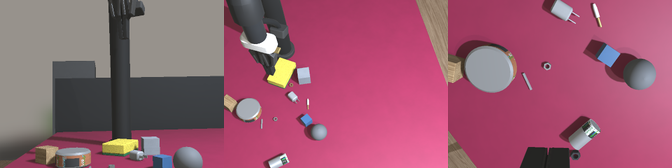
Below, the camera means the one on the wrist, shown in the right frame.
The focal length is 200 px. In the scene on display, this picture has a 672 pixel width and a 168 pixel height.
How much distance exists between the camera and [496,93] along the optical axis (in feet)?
1.364

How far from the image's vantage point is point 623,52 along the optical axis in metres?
0.379

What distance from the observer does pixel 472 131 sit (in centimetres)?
44.5

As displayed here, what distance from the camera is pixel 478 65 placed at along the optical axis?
0.361m

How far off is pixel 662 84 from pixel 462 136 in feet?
1.414

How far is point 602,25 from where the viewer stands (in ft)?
1.199

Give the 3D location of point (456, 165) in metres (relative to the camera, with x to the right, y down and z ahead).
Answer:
(-0.786, 0.614, 1.600)

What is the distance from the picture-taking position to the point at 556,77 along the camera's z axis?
0.400 m

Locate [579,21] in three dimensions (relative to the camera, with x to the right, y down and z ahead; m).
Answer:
(0.035, -0.112, 0.365)

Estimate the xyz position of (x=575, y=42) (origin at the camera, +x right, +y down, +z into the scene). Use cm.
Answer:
(2.9, -7.7, 37.7)

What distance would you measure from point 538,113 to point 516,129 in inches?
2.40

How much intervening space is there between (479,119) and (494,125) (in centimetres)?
3.3

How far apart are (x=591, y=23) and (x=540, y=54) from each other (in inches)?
4.33

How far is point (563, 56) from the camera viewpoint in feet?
1.267

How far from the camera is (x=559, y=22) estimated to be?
36.7 cm

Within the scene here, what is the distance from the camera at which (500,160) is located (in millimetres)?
468
